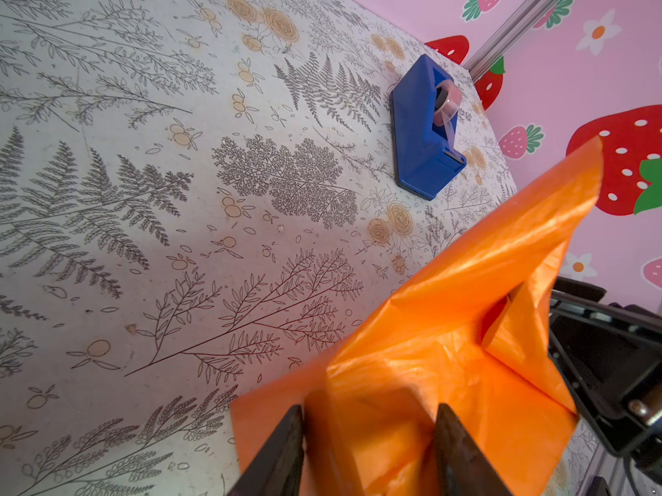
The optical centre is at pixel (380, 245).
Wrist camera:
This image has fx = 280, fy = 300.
hey, could you tell me where the blue tape dispenser is compared to the gripper's fingertips? i'd like x, y, z in cm, with the camera's axes being x right, y down, z forward.
=> (6.8, -23.3, 23.4)
